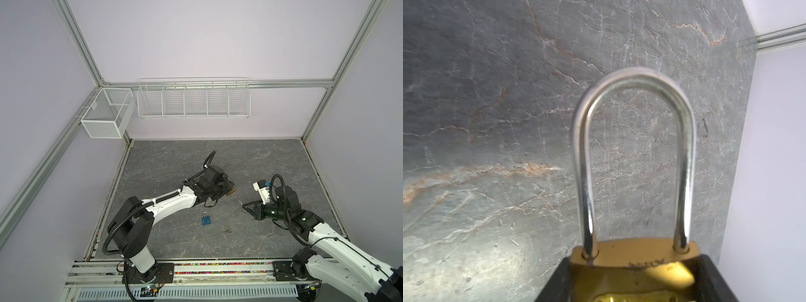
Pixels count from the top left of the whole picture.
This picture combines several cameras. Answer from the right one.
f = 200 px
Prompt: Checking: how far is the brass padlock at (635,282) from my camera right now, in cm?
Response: 7 centimetres

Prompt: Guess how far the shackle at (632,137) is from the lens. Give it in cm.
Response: 25 centimetres

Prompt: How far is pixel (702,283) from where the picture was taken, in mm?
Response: 73 millimetres

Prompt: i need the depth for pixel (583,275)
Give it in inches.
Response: 3 inches

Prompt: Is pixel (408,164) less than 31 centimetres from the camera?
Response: yes

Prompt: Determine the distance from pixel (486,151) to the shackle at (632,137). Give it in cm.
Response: 15 centimetres

